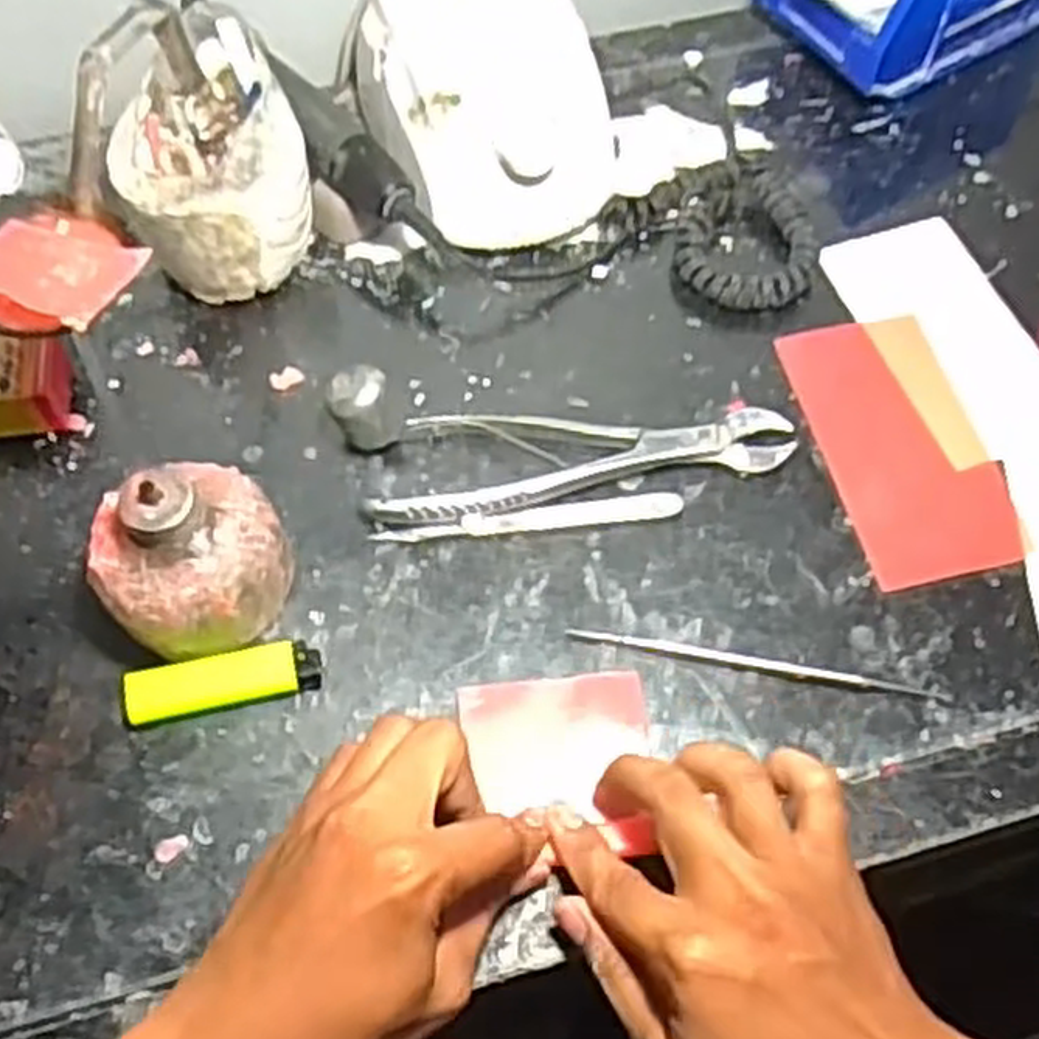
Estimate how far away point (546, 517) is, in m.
0.51
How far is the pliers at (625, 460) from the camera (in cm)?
52.7
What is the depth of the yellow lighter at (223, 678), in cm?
47.1
